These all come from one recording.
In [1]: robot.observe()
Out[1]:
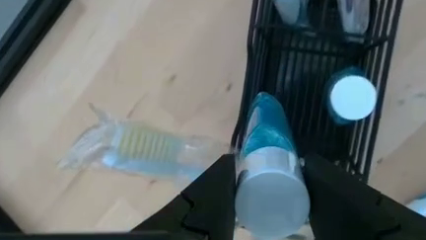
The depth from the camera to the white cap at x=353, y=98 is 6.0 in.
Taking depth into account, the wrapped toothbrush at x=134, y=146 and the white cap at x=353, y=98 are 8.3 in apart.
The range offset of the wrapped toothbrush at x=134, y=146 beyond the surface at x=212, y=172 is 8.5 in.
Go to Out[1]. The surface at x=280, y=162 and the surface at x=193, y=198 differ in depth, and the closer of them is the surface at x=193, y=198.
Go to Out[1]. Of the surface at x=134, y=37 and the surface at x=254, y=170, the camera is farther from the surface at x=134, y=37.
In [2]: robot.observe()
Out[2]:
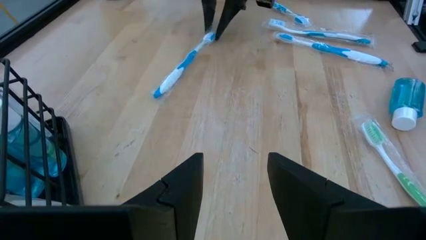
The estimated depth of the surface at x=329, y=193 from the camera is 2.5 in.
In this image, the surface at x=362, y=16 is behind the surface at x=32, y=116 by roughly 9.9 in.
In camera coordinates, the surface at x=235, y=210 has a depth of 8.2 in.
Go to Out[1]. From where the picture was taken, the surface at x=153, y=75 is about 11.5 in away.
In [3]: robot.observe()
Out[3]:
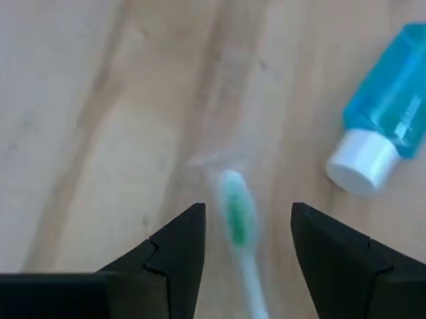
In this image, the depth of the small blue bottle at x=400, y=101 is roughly 4.7 in.
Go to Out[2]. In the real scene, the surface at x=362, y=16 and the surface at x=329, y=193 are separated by 21.3 in, point to point.
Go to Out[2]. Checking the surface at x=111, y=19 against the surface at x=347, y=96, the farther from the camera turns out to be the surface at x=111, y=19.
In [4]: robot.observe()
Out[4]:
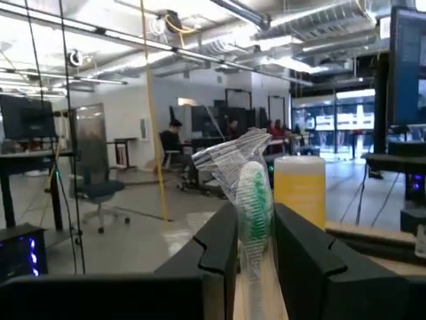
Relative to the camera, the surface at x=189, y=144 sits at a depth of 200.2 in.
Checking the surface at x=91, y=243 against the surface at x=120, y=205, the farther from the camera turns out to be the surface at x=120, y=205.
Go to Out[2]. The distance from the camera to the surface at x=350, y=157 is 9.6 in.
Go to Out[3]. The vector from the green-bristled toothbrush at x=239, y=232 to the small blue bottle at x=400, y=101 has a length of 3.5 in.
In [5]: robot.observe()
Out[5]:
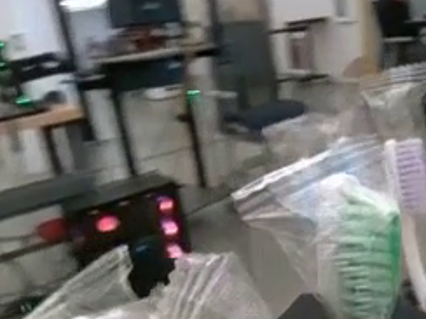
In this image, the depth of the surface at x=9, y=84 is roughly 106.8 in.
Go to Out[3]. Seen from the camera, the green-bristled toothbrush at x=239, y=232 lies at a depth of 4.8 in.
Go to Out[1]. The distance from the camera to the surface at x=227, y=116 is 10.9 in.
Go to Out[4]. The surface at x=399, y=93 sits 38.7 in from the camera.
